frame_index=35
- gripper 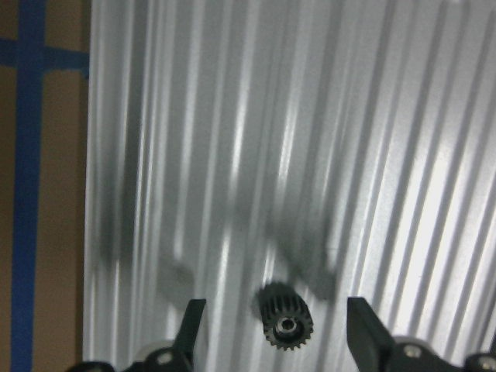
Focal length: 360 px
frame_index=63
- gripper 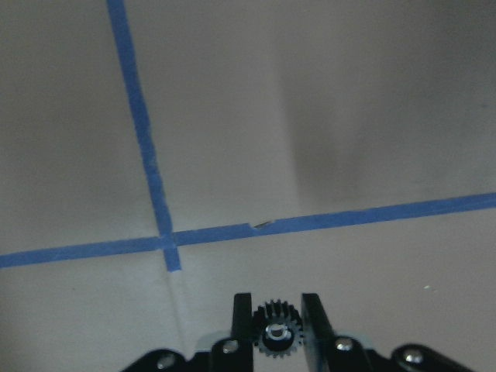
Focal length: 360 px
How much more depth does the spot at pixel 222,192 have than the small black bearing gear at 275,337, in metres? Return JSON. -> {"result_m": 0.092}
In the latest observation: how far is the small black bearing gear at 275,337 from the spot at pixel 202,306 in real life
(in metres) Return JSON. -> {"result_m": 0.123}
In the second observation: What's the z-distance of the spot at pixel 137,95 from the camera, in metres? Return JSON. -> {"result_m": 0.214}
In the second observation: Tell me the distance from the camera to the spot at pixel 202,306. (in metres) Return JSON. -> {"result_m": 0.248}
